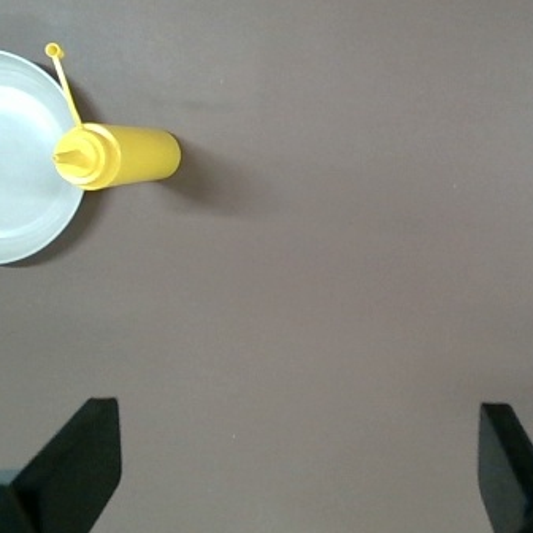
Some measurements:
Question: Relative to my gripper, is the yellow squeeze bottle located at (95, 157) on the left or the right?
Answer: left

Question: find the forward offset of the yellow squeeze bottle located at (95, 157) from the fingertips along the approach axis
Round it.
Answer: around 27 centimeters

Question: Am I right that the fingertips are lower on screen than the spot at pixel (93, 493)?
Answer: no

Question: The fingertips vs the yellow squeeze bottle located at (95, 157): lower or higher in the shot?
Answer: lower

